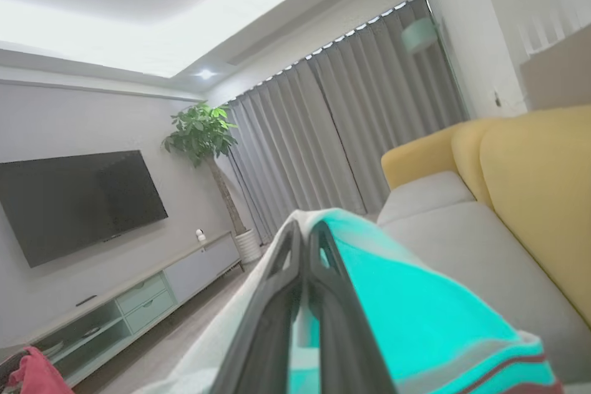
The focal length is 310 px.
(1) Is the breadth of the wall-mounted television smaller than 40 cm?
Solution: No.
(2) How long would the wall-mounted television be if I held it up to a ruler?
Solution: 118 cm.
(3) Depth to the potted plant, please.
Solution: 348 cm.
